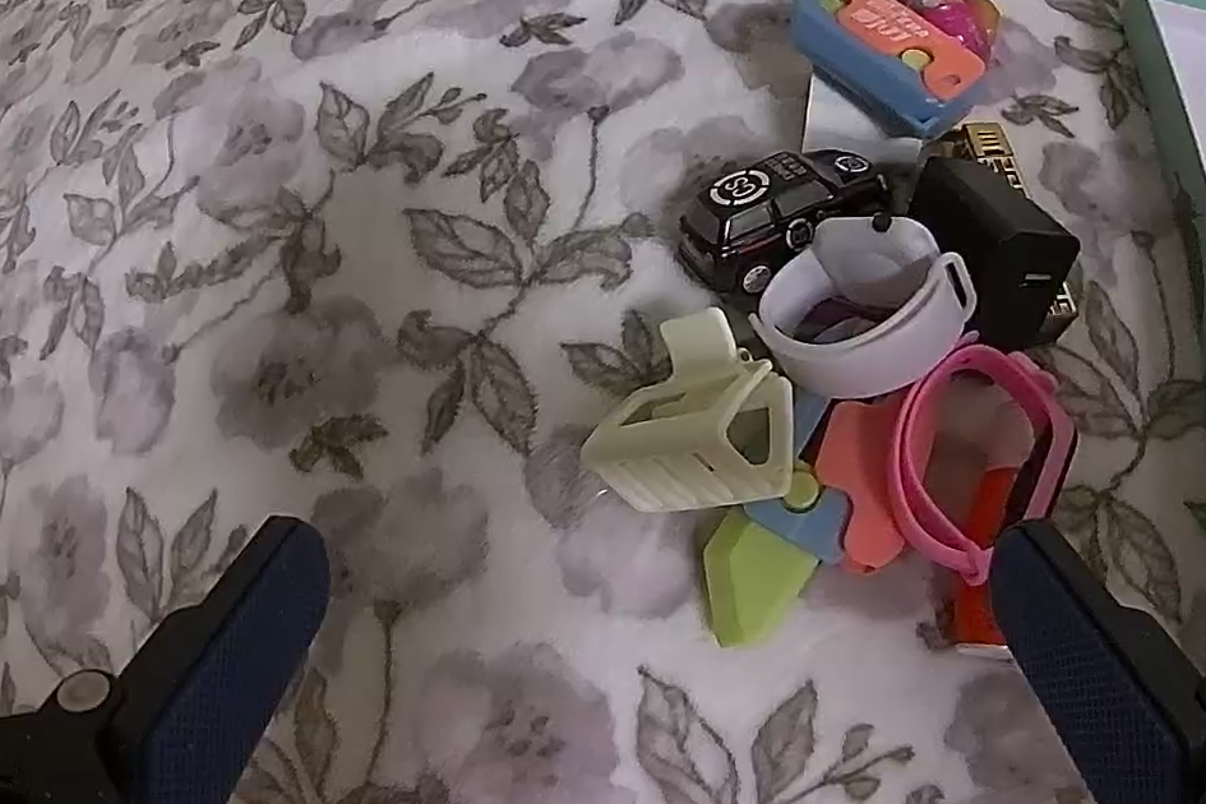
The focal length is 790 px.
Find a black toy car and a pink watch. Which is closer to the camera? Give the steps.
Black toy car: at (753, 215), depth ≈ 23.6 cm
Pink watch: at (929, 531), depth ≈ 18.5 cm
Compare the depths: 18.5 < 23.6
Answer: pink watch
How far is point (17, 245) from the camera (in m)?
0.317
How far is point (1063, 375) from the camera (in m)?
0.231
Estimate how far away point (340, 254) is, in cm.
28.4
